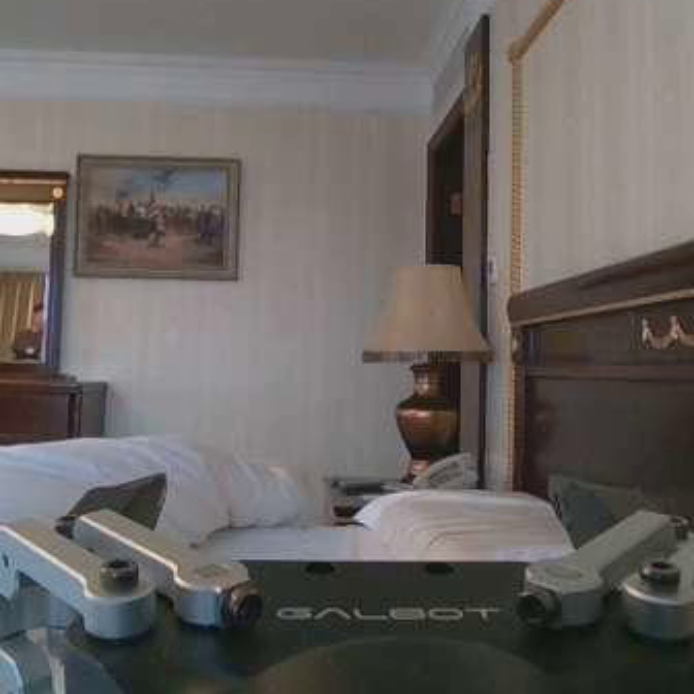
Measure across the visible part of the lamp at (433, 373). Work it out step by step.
True size ≈ 56.7 cm
Edges: (397, 269), (456, 438)
Size in pixels = √((456 - 397)² + (438 - 269)²) = 179 px
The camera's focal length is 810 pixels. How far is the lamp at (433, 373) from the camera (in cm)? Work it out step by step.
Distance = focal length × true size / size in pixels = 810 × 56.7 / 179 = 256.6 cm
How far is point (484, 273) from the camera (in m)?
2.677
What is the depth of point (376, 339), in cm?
255.7
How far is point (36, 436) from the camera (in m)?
3.253
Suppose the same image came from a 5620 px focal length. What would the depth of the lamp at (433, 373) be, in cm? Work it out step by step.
Distance = focal length × true size / size in pixels = 5620 × 56.7 / 179 = 1780.2 cm
